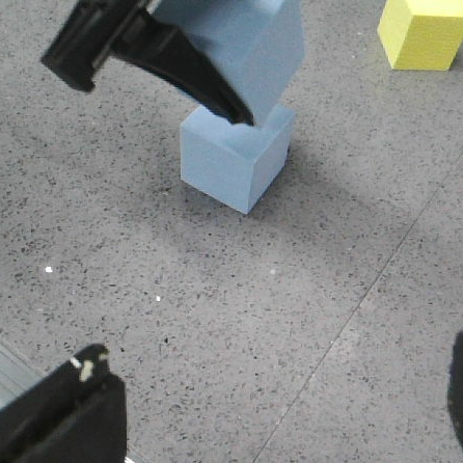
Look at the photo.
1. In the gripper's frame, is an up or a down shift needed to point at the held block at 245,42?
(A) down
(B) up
(B)
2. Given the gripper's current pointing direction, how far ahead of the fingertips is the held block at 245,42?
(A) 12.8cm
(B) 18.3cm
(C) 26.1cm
(B)
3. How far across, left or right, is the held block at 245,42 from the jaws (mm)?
18mm left
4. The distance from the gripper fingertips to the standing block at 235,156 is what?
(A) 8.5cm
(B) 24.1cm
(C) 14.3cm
(B)
